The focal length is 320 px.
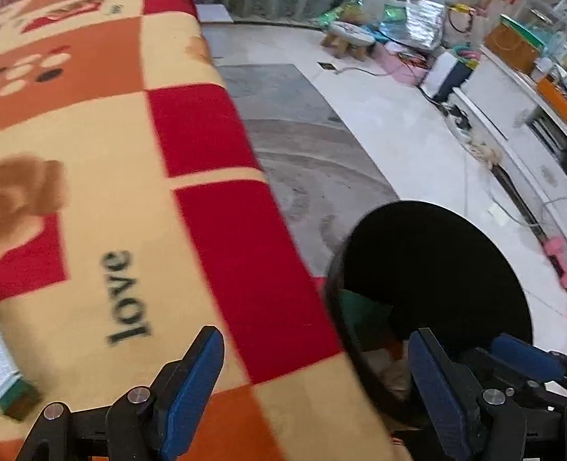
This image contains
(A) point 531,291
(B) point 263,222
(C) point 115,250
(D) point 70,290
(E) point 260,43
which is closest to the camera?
(D) point 70,290

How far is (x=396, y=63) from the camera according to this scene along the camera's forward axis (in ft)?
5.034

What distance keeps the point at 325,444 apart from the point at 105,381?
11.7cm

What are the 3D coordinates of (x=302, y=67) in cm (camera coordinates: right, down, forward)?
(7.2, -79.1, 139.7)

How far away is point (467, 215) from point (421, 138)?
421mm

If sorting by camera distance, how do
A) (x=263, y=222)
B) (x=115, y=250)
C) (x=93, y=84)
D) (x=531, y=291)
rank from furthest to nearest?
(x=531, y=291) > (x=93, y=84) > (x=263, y=222) > (x=115, y=250)

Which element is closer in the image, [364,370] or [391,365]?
[364,370]

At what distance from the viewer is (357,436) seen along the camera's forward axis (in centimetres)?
14.0

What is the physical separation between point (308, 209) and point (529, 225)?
3.497 ft

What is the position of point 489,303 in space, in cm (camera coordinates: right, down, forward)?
(20.8, 7.2, 26.8)

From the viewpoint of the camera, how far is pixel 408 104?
56.46 inches

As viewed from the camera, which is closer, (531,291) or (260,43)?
(531,291)

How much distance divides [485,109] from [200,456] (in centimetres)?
173.5

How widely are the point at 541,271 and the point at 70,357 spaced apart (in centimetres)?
145.7

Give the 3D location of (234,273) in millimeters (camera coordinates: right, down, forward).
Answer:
(-28, 24, 181)

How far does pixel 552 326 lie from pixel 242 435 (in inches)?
50.30

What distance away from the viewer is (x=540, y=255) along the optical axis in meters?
1.045

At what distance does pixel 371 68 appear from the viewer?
1.586 m

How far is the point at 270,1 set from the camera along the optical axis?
165.5 centimetres

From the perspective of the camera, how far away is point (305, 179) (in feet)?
3.069

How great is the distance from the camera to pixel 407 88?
1.557m

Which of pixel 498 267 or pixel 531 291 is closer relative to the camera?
pixel 498 267

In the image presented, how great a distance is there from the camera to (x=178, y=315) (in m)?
0.160
